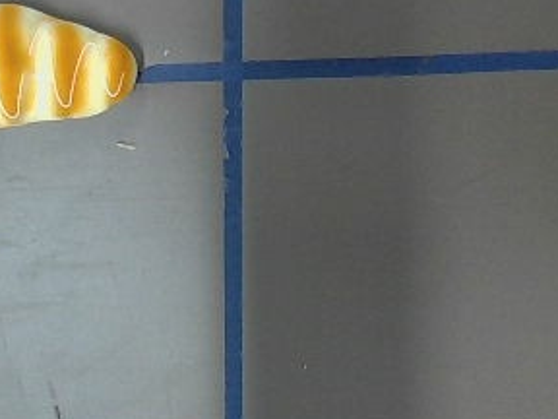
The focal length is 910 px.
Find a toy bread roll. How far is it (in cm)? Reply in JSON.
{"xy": [4, 68], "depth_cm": 45.1}
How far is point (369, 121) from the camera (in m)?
0.480
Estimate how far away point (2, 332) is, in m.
0.516
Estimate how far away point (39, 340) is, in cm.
51.7
